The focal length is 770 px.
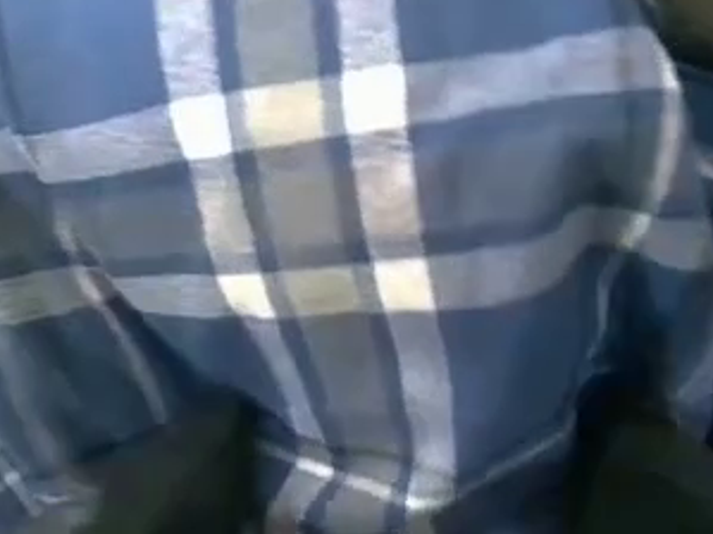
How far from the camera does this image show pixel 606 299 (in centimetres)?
9.1

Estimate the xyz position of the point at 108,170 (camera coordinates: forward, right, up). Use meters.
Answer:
(0.084, -0.027, 0.010)

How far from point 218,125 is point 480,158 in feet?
0.09

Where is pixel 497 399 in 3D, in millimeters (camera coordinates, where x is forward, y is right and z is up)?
(84, 15, -14)

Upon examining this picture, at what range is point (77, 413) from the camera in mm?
100

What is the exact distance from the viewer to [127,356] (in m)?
0.10

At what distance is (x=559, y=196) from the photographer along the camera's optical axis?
8.0cm

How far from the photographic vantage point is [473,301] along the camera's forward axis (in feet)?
0.26

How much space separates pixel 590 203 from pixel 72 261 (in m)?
0.06

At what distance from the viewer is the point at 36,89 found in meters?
0.09

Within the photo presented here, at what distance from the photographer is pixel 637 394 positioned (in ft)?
0.32

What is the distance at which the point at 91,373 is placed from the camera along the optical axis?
0.325ft

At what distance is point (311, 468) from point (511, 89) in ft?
0.16

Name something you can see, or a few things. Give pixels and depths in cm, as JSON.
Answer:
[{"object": "blue-and-white plaid shirt", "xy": [287, 261], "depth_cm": 8.2}]
